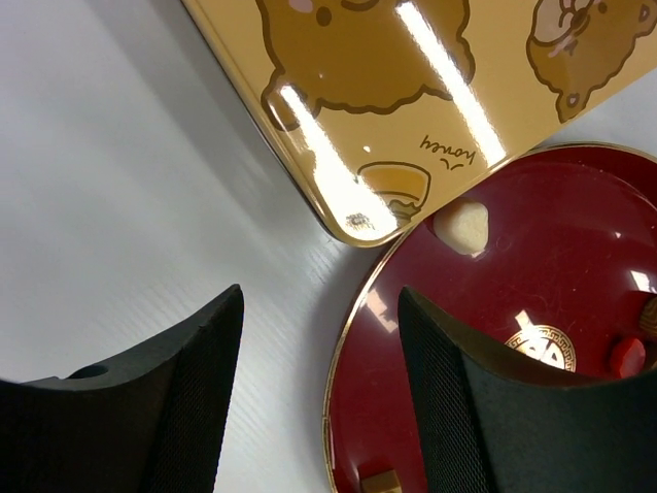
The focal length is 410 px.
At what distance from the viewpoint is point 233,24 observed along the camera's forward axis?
135mm

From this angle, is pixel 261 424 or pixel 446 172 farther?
pixel 261 424

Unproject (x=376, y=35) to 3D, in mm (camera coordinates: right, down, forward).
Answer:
(17, -77, 147)

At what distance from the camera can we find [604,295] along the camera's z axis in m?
0.273

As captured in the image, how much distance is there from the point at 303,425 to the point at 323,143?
169mm

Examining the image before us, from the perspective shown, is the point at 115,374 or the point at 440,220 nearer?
the point at 115,374

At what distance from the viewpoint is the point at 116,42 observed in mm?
180

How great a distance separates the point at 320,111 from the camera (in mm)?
149

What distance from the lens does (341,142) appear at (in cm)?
15.3

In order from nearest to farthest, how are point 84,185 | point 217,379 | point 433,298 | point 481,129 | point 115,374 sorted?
point 115,374 → point 217,379 → point 481,129 → point 84,185 → point 433,298

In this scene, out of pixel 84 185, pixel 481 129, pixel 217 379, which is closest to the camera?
pixel 217 379

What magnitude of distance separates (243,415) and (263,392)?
0.017 metres

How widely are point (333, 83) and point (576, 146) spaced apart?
0.150 m

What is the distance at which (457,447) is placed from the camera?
0.085 metres

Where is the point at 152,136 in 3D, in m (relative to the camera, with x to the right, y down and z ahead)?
(-0.083, -0.052, 0.191)

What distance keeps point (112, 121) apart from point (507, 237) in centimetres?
22.3

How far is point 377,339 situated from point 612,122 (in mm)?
201

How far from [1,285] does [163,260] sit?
0.073 m

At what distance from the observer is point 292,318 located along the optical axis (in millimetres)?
225

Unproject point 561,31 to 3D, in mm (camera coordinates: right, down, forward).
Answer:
(94, -86, 161)

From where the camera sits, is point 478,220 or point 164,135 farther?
point 478,220

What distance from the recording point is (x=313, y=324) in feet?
0.750

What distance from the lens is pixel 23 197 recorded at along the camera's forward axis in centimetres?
18.3
